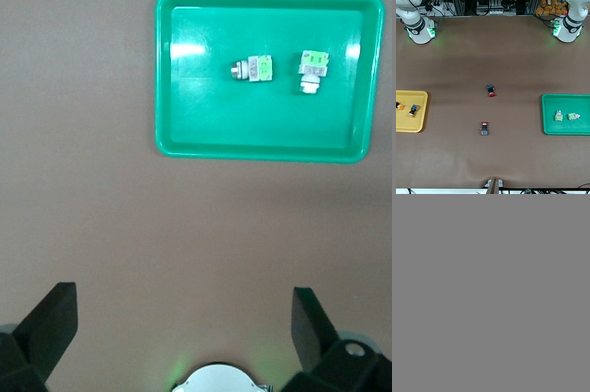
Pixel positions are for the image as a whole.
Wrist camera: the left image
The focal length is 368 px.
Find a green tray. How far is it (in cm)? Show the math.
Location: (266, 151)
Edge pixels: (155, 72), (377, 79)
Size in the image = sqrt((377 - 155)^2 + (79 - 72)^2) = 222 px
True size ≈ 34.0 cm
Depth = focal length * true size / size in the image = 368 * 34.0 / 222 = 56.4 cm
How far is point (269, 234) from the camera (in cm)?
64.1
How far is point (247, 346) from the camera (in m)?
0.693
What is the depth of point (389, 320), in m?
0.668
